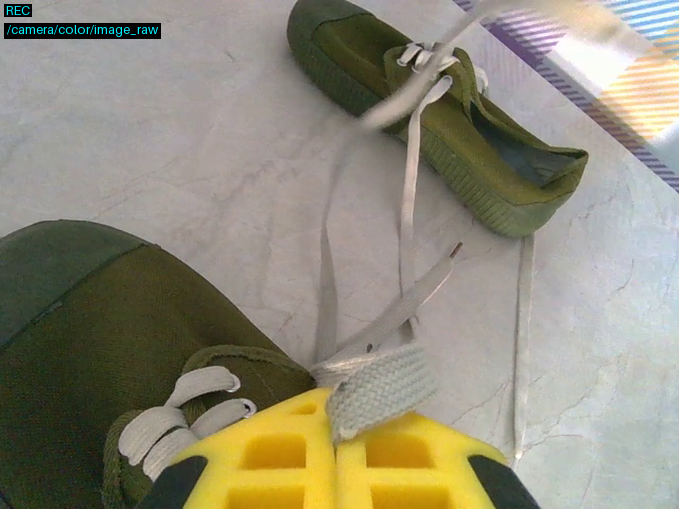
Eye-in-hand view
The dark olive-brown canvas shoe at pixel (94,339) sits 14.8 cm from the camera.
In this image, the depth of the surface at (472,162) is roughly 29.4 cm.
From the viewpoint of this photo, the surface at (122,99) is 26.2 cm away.
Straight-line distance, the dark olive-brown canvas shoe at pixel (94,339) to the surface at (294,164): 17.6 cm.
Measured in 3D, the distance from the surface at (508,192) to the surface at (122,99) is 26.3 cm.
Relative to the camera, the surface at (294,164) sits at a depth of 28.6 cm.
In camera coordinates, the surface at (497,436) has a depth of 23.5 cm.
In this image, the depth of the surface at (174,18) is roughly 32.0 cm.
